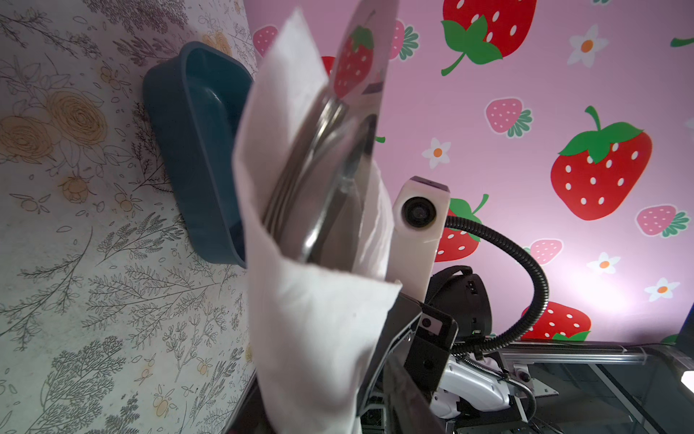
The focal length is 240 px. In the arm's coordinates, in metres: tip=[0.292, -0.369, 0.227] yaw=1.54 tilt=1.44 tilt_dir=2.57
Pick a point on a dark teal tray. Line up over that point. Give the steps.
Dark teal tray: pixel (196, 88)
Spot straight below the gripper: left of the image
Error right in the image ≈ 0.028 m
Error up in the image ≈ 0.316 m
Image right, in the arm's axes = (cos(yaw), sin(yaw)) = (cos(1.54), sin(1.54)) = (0.031, 1.000)
Image up, in the arm's axes = (-sin(yaw), cos(yaw)) = (-1.000, 0.031)
Move = error right × image right + error up × image up = 0.028 × (0.031, 1.000) + 0.316 × (-1.000, 0.031) = (-0.315, 0.038) m
New position = tip + move = (0.292, -0.369) + (-0.315, 0.038) = (-0.023, -0.331) m
Distance to move = √((-0.315)² + 0.038²) = 0.317 m
Lined up already (within 0.02 m)? 0.317 ≥ 0.02, so no
